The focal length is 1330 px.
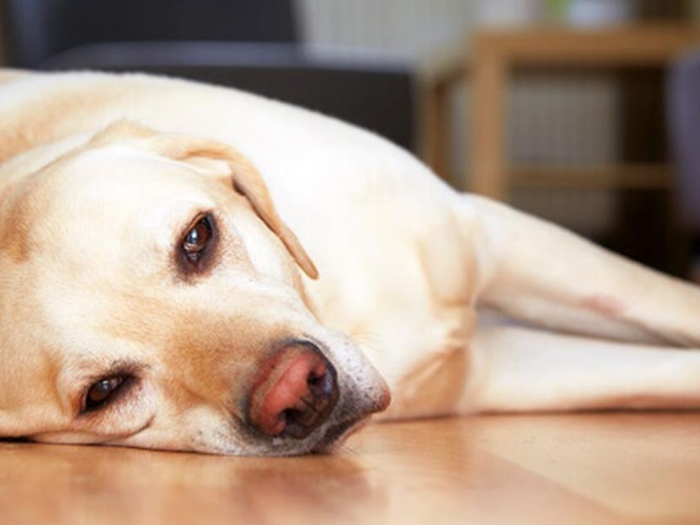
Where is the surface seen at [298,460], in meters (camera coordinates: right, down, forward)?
(-0.06, 0.22, 1.50)

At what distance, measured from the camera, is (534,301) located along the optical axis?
2227 millimetres

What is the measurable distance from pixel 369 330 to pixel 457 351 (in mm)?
176

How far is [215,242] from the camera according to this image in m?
1.67

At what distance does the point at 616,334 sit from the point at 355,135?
0.58 meters

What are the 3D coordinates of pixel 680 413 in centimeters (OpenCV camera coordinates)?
(51, 23, 205)

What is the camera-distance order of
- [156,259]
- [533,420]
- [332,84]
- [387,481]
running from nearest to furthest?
[387,481], [156,259], [533,420], [332,84]

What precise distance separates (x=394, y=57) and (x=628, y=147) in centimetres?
150

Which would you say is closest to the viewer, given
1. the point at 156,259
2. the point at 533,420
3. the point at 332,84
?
the point at 156,259

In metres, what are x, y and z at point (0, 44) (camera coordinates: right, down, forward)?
(-2.05, -1.28, 7.75)

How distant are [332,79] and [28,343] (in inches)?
121

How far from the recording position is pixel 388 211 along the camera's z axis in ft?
6.47

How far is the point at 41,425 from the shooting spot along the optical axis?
5.39 ft

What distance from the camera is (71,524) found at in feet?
3.74

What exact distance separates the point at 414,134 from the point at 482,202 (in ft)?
8.42

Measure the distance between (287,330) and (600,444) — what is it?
0.43 metres

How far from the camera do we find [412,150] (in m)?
5.03

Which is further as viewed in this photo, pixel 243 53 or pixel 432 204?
pixel 243 53

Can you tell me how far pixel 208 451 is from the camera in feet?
5.11

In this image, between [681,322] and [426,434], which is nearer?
[426,434]

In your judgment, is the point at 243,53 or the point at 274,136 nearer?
the point at 274,136

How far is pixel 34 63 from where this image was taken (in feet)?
17.2

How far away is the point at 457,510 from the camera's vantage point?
3.93 ft
